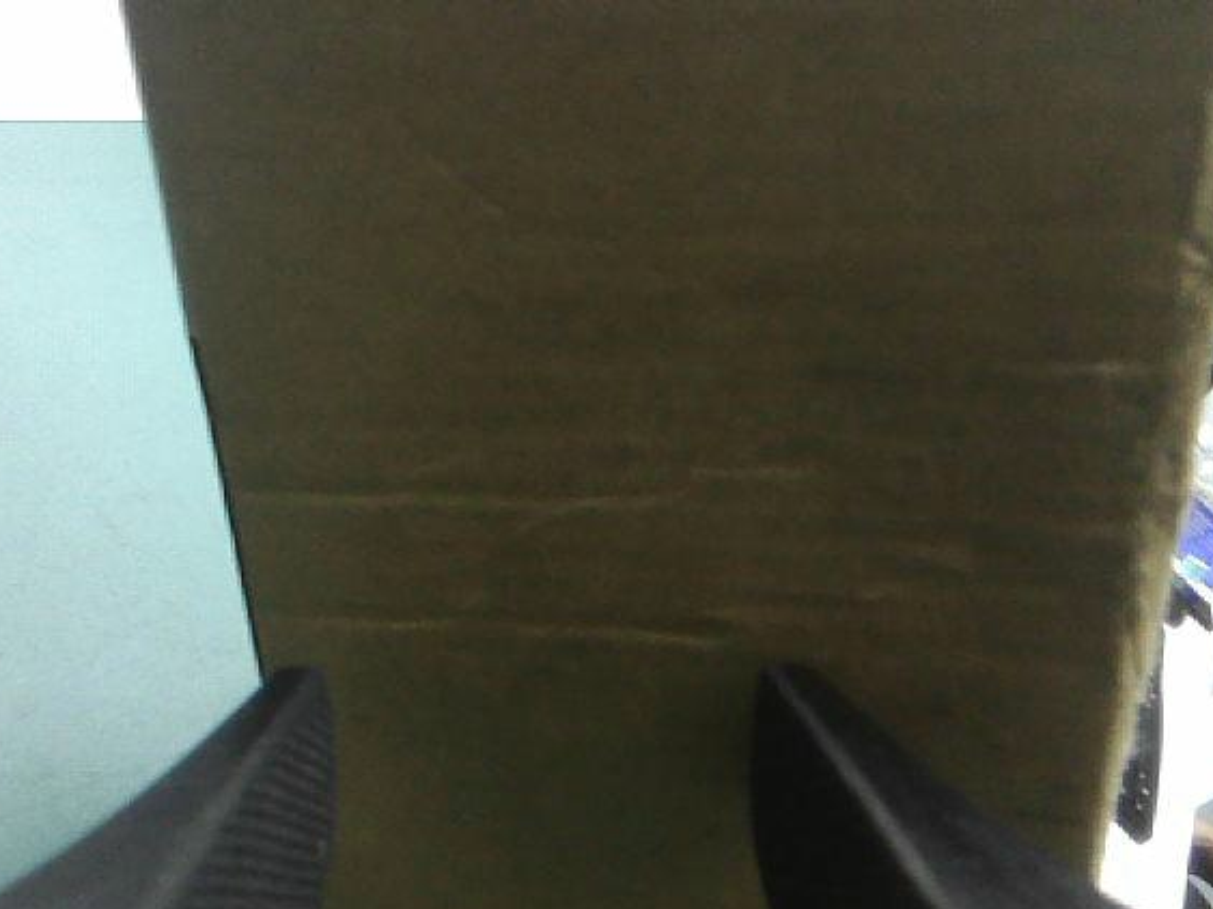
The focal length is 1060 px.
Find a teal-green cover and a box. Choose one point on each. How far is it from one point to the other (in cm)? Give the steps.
Teal-green cover: pixel (16, 539), depth ≈ 45.1 cm
Box: pixel (681, 326), depth ≈ 11.2 cm
Difference across the image ≈ 24.0 cm
Depth difference = 45.1 − 11.2 = 33.9 cm
Distance = √(difference across the image² + depth difference²) = √(24.0² + 33.9²) = 41.5 cm
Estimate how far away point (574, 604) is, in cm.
12.6
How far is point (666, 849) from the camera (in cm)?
13.6
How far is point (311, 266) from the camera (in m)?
0.12
